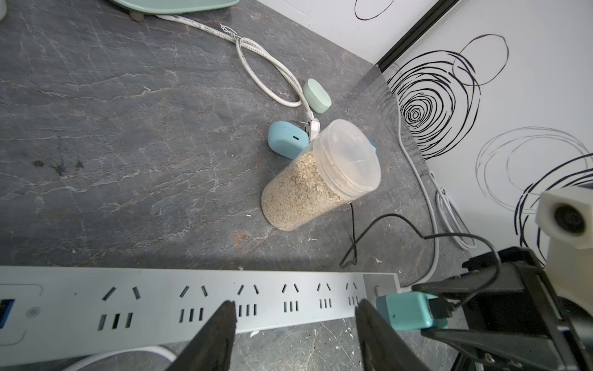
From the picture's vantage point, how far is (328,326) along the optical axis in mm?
239

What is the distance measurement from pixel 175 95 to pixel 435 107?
0.731 m

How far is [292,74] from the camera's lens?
37.1 cm

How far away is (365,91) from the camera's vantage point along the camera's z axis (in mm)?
573

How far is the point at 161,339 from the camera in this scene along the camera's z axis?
0.435ft

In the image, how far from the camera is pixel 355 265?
0.302m

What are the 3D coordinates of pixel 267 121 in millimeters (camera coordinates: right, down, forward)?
(-42, -92, 308)

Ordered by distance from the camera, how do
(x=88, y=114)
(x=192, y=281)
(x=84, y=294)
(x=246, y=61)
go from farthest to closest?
(x=246, y=61) → (x=88, y=114) → (x=192, y=281) → (x=84, y=294)

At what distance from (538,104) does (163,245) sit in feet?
2.624

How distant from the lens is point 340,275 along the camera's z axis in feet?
0.780

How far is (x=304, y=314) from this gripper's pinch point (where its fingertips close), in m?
0.118

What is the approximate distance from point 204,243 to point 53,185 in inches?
4.53

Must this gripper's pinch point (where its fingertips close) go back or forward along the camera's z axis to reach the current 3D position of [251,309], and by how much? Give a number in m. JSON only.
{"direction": "forward", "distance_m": 0.075}

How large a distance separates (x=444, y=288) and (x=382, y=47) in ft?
2.467

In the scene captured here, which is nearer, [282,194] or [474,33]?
[282,194]

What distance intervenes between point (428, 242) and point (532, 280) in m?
0.295

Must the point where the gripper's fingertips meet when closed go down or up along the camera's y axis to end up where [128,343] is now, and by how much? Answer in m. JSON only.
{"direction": "down", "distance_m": 0.037}

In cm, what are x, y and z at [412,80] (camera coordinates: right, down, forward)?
(39.7, -33.8, 70.3)

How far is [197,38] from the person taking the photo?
29.1 centimetres

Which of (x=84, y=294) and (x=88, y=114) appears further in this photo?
(x=88, y=114)

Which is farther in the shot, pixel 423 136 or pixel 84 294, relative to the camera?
pixel 423 136

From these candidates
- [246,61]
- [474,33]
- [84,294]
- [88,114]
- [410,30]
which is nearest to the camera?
[84,294]

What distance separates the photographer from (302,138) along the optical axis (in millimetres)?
278

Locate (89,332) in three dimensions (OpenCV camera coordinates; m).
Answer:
(-0.116, 0.077, 0.117)

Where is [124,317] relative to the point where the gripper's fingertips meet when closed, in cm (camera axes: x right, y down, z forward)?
(-10.5, 2.4, 3.2)

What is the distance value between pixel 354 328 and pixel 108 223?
277 millimetres

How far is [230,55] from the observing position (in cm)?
31.6
